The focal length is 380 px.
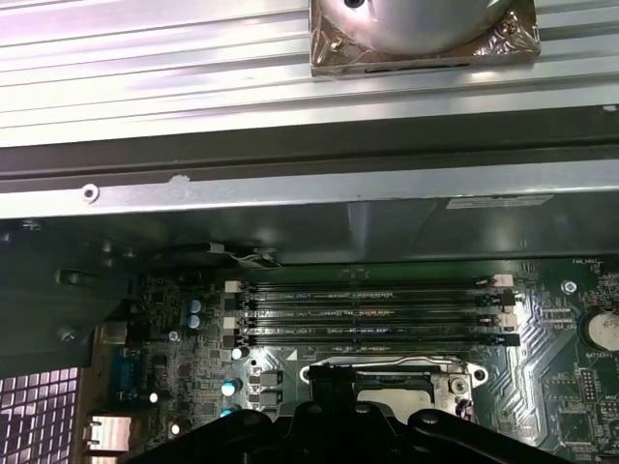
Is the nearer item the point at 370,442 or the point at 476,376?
the point at 370,442

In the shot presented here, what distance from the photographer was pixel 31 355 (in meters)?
0.171

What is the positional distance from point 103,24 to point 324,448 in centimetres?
38.0

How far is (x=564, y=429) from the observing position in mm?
200

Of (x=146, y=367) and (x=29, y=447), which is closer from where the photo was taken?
(x=29, y=447)

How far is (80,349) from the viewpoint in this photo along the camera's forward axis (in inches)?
8.02

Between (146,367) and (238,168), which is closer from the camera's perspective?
(238,168)

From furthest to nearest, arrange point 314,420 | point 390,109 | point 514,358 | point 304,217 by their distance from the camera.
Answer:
point 390,109
point 514,358
point 304,217
point 314,420

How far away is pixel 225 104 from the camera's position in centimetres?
29.6

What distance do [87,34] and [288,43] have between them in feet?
0.593

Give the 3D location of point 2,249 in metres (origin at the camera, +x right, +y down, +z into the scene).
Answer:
(-0.103, 0.004, 0.127)

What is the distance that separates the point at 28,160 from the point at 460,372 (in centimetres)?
21.2

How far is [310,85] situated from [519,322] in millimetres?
215

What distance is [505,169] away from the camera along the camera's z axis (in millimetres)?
81

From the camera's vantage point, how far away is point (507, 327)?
0.200 metres

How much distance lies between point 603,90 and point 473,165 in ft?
0.843

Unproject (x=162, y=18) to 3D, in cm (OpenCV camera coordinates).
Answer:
(-12.6, -18.6, 32.3)

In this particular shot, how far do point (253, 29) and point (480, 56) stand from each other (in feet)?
0.576

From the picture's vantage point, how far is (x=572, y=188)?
79 millimetres

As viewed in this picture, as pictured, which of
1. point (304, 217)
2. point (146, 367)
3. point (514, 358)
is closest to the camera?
point (304, 217)

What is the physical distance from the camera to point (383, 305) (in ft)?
0.735

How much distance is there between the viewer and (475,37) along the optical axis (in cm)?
26.8

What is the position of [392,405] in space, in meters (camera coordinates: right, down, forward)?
(0.045, 0.091, 0.205)
